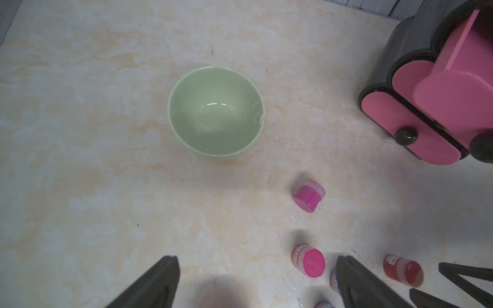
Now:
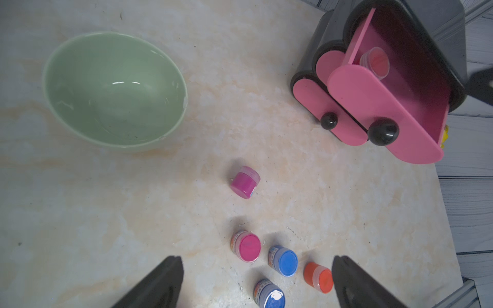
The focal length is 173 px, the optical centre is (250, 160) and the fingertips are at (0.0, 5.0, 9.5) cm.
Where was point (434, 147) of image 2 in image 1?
out of view
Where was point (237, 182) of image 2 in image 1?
[301, 194]
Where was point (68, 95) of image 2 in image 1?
[179, 114]
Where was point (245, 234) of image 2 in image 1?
[309, 248]
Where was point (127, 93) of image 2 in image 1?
[214, 112]
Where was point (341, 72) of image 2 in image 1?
[435, 80]
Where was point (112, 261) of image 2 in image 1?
[193, 251]
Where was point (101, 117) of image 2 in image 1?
[197, 132]
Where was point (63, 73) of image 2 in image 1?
[178, 99]
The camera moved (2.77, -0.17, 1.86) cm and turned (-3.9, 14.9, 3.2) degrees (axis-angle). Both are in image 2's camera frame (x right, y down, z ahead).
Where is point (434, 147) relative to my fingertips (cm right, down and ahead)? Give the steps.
Same point in image 1: out of view, so can't triangulate
Depth by eye: about 20.3 cm
Right of the camera = (x - centre x) * depth / focal length = (434 - 250) * 20.3 / 173 = 21.6 cm
Down from the camera = (y - centre y) * depth / focal length = (147 - 160) * 20.3 / 173 = -1.5 cm
Offset = (right, down, depth) - fingertips = (21.6, -1.5, 20.3) - (0.0, 5.0, 9.5) = (21.6, -6.5, 10.8) cm
Would closing now pinch that exact spot? no
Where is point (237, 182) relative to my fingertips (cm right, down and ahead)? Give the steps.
Same point in image 1: (301, 194)
Lens distortion: small
Without the rotation = (301, 194) rotated by (3.9, -14.9, -3.2) degrees = (256, 179)
Parallax in x = 256 - 237 = 19 px
Pixels from centre = 256 - 250 = 6 px
Depth = (focal length * move right - pixels from centre * move ahead) / parallax = (173 * 2.77 - 6 * 1.86) / 19 = (479.21 - 11.16) / 19 = 468.05 / 19 = 24.6 cm
Right of the camera: about -1.9 cm
Down from the camera: about 2.9 cm
Offset = (right, down, depth) - fingertips = (-1.9, 2.9, 24.6) - (0.0, 5.0, 9.5) = (-1.9, -2.1, 15.1) cm
Would closing now pinch that exact spot? no
